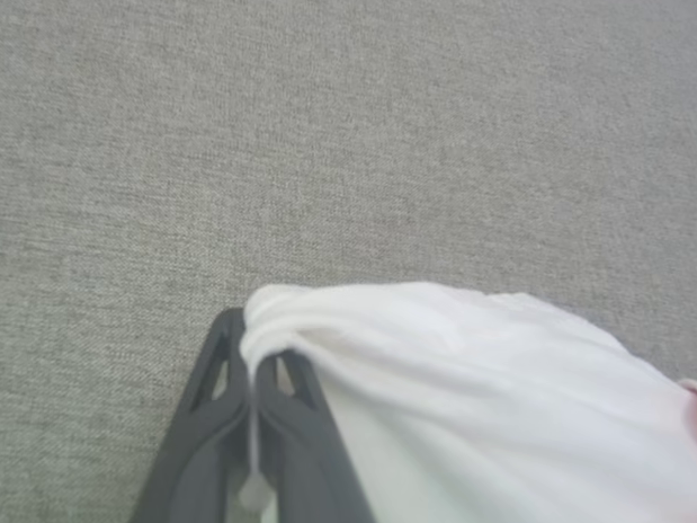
Pixel [334, 60] lies at roughly 227 millimeters from the camera.
Pixel [501, 266] has a depth from the camera of 203 millimeters.
Pixel [624, 60] and pixel [79, 311] differ in depth, and the closer of them is pixel [79, 311].
Out of pixel [539, 52] and pixel [679, 253], the one further from the camera is pixel [539, 52].
Going straight from pixel [679, 253] to pixel [334, 60] covers 160 millimeters.
Pixel [539, 52] and pixel [501, 266] sit about 131 millimeters from each other.
Seen from the camera, pixel [505, 70] lies at a depth of 261 millimeters.
Pixel [79, 311] and pixel [624, 60] sit about 288 millimeters from each other.
